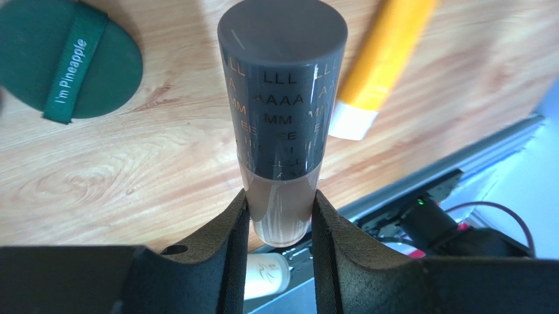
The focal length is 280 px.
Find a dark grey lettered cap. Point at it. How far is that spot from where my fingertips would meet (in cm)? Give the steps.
Where the fingertips would meet: at (282, 196), depth ≈ 14.9 cm
Dark grey lettered cap: at (282, 36), depth ≈ 6.6 cm
Ahead = object depth - fingertip depth = 6.6 - 14.9 = -8.3 cm
Right of the fingertips ≈ 0.0 cm
Down from the fingertips ≈ -4.8 cm
Distance = sqrt(ahead^2 + right^2 + down^2) = sqrt((-8.3)^2 + 0.0^2 + (-4.8)^2) = 9.6 cm
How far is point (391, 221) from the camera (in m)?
0.411
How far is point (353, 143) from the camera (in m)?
0.263
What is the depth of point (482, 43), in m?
0.257
